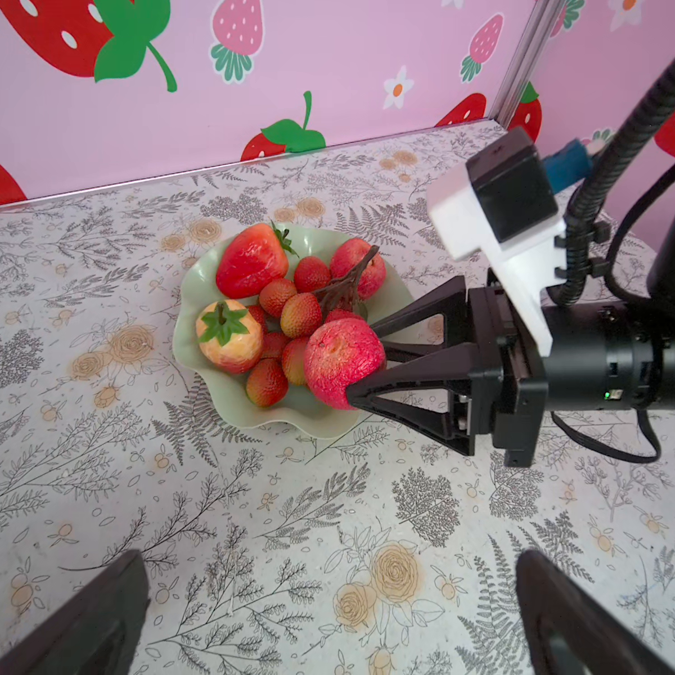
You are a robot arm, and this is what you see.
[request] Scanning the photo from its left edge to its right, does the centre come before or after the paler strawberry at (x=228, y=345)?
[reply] after
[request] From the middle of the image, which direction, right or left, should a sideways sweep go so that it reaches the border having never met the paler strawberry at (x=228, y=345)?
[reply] right
